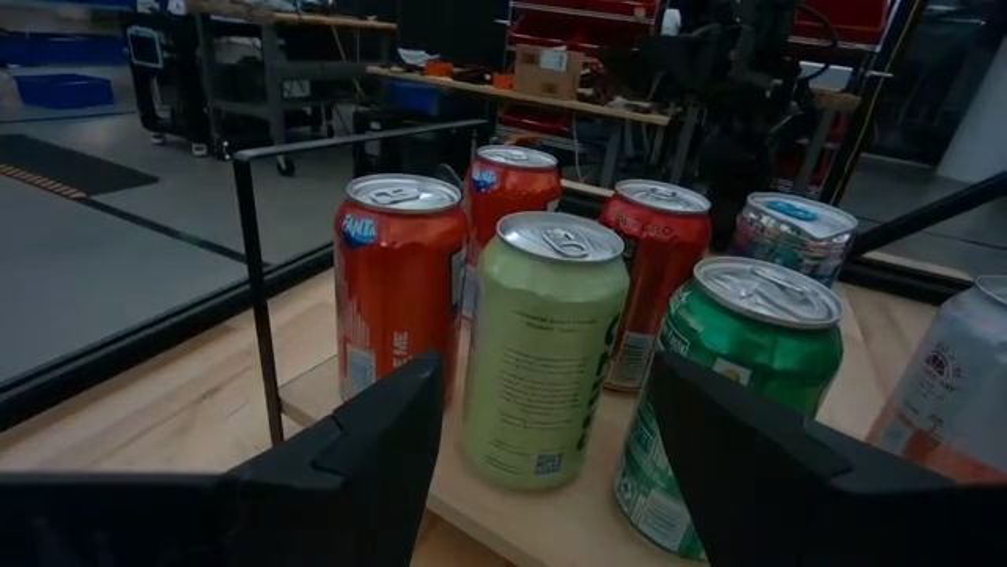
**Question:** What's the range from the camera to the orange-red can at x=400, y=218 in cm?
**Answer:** 22.6

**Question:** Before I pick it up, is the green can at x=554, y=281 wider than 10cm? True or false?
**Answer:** false

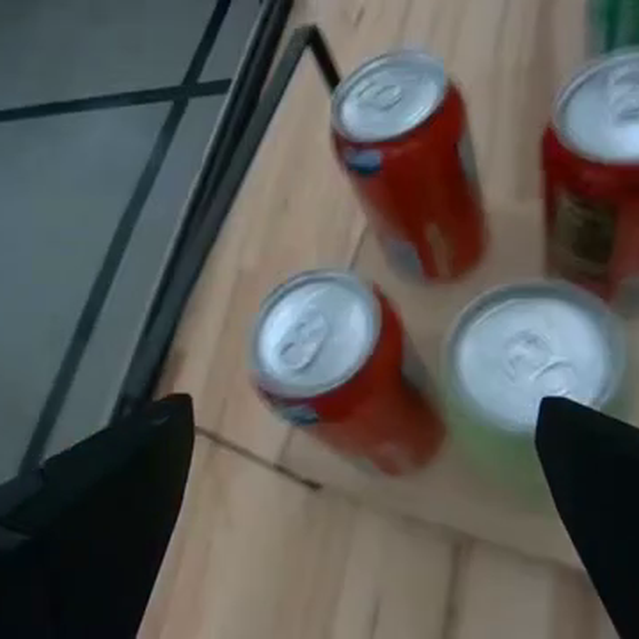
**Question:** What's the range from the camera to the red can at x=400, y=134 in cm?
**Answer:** 24.8

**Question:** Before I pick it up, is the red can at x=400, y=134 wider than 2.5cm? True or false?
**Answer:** true

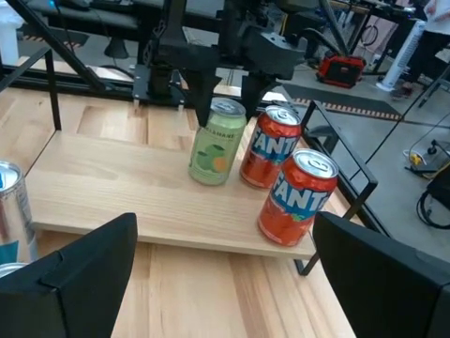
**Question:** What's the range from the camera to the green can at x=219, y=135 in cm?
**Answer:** 42.3

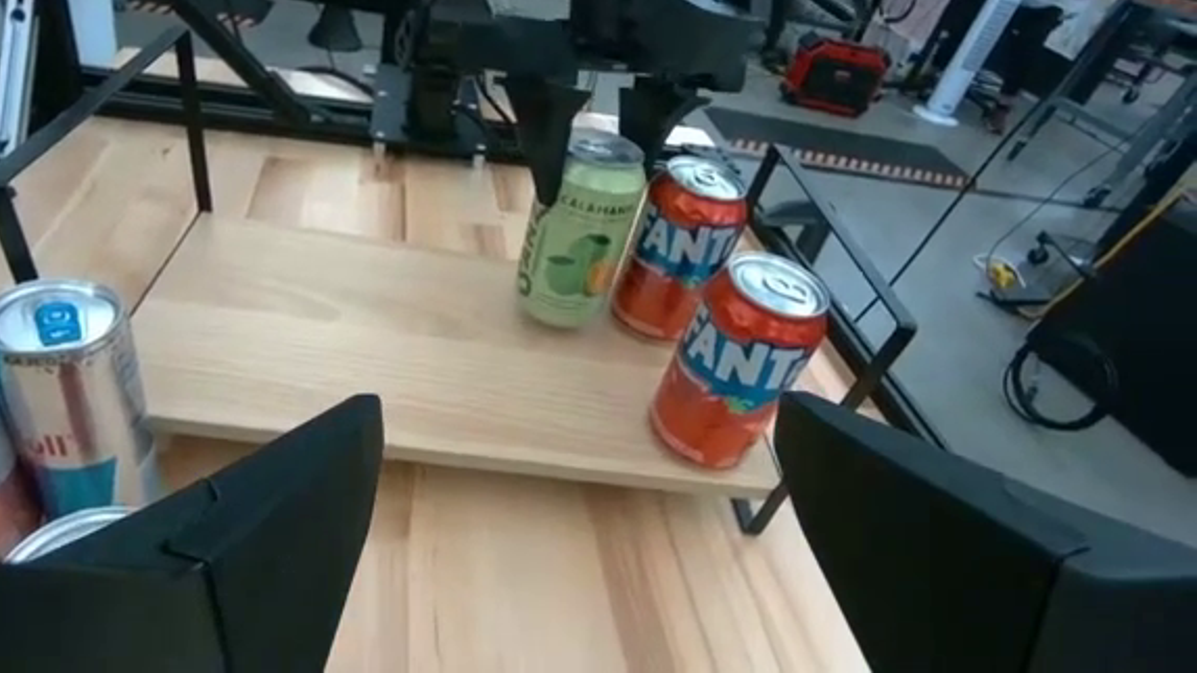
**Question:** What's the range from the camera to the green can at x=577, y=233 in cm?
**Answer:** 42.6

